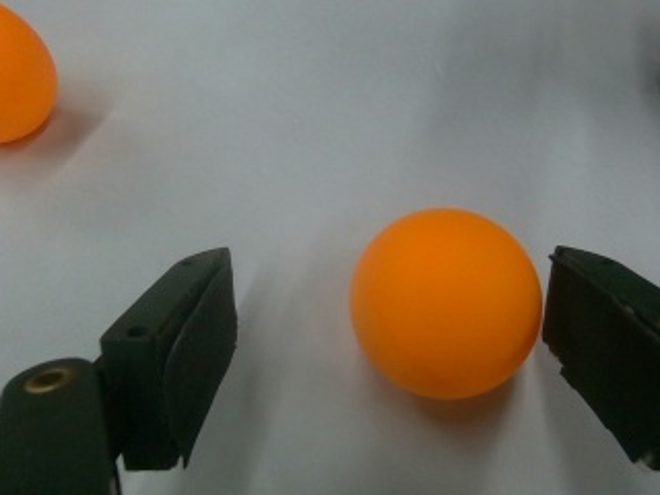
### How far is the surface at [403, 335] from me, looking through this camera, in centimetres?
8 cm

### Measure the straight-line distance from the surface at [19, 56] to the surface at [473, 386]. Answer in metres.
0.14 m

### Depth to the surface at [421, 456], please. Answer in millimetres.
97 mm

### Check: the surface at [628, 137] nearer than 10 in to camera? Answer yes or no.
yes

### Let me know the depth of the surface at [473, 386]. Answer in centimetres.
9 cm

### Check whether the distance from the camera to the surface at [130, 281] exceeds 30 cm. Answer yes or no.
no

